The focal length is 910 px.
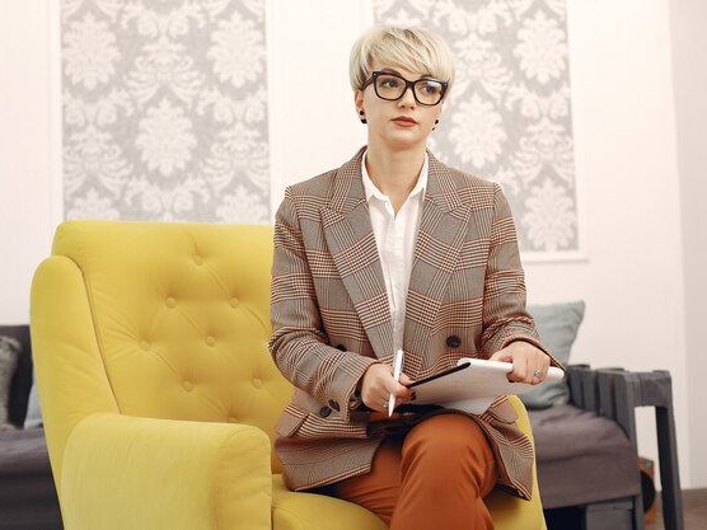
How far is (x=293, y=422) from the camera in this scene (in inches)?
66.3

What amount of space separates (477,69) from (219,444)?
2.55 m

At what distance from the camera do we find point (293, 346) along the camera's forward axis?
165 cm

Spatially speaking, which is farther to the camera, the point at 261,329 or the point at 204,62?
the point at 204,62

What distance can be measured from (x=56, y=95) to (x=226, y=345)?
1.70 meters

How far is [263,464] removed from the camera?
1.47m

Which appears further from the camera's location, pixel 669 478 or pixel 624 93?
pixel 624 93

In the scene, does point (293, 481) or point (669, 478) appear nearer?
point (293, 481)

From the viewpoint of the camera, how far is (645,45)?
12.2 ft

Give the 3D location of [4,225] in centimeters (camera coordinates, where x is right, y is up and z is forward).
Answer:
(-126, 14, 327)

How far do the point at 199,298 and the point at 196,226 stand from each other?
0.60 ft

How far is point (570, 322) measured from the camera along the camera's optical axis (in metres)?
3.21

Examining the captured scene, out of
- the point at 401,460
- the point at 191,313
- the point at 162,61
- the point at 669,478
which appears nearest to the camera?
the point at 401,460

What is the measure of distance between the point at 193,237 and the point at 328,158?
1.43 metres

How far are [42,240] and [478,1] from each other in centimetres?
193

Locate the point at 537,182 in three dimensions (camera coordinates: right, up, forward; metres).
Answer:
(0.73, 0.33, 3.63)

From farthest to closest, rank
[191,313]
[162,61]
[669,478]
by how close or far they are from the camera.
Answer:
[162,61], [669,478], [191,313]

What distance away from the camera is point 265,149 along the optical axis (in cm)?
346

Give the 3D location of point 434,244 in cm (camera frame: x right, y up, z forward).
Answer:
(15, 4, 170)

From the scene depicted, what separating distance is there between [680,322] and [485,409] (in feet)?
7.88

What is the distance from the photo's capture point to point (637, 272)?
3.67m

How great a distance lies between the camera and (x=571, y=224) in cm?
364

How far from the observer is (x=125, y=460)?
5.07 feet
